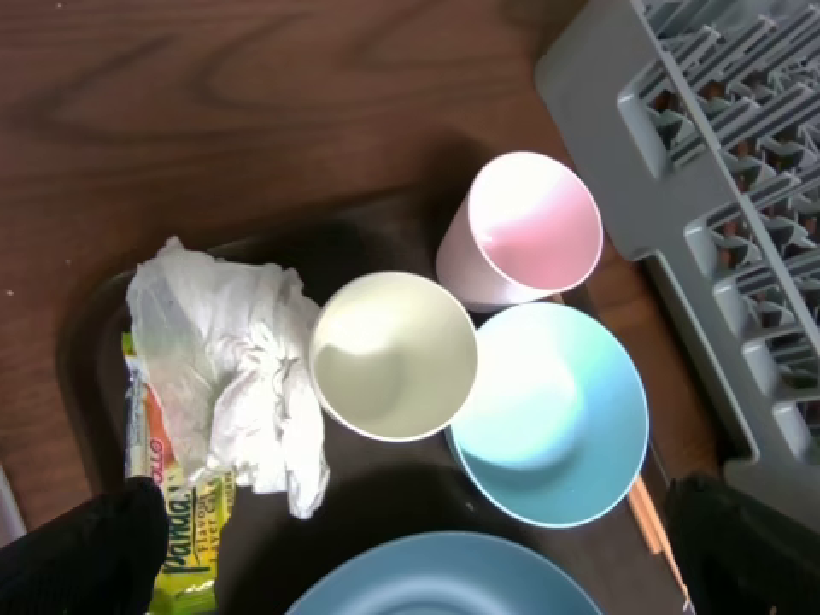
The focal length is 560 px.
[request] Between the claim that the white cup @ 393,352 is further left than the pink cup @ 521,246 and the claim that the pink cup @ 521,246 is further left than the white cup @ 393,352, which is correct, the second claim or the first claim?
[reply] The first claim.
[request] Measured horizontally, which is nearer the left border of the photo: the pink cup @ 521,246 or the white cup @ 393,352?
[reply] The white cup.
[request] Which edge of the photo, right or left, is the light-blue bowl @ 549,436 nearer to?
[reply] Right.
